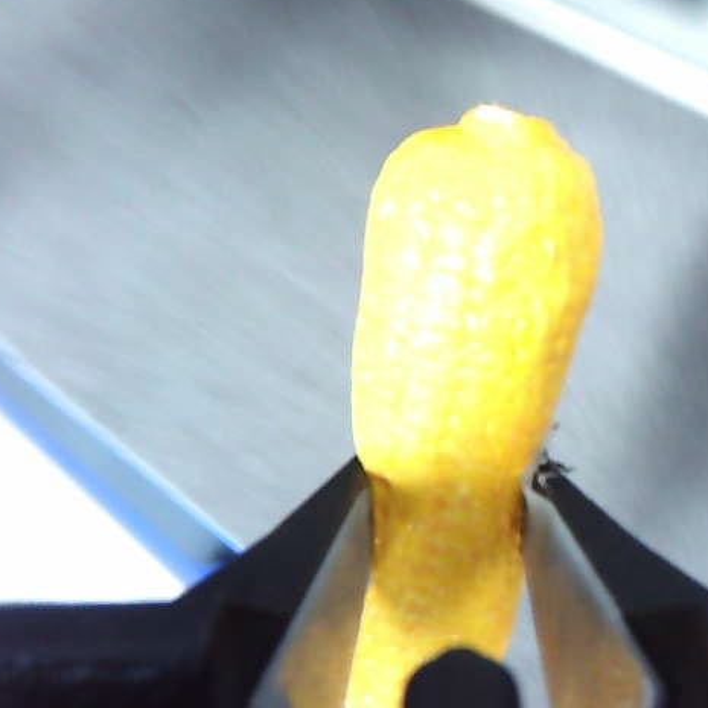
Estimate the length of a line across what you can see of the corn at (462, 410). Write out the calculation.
Physical span ≈ 3.3 cm
Edges: (353, 398), (551, 420)
Span in the image = √((551 − 353)² + (420 − 398)²) = 199 px
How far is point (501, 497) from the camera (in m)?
0.113
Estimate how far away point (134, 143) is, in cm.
36.0
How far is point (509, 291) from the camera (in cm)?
9.7
